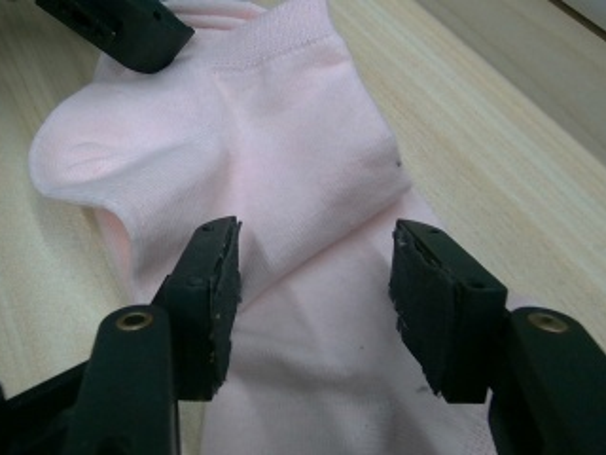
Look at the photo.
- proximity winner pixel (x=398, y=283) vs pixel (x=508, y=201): pixel (x=398, y=283)
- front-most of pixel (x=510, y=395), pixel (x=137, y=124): pixel (x=510, y=395)
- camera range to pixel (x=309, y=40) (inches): 4.5
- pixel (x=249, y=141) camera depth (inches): 4.6
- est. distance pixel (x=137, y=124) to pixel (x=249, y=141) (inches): 1.2
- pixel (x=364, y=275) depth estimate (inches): 4.5
